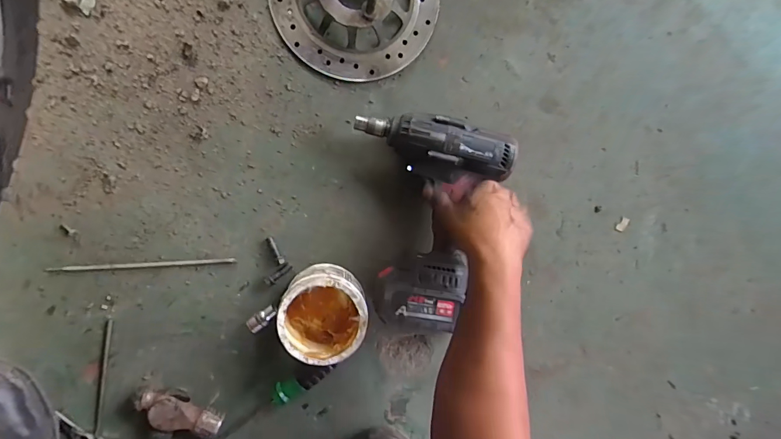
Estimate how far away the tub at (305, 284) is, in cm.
48.0
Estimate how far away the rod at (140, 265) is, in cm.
48.8
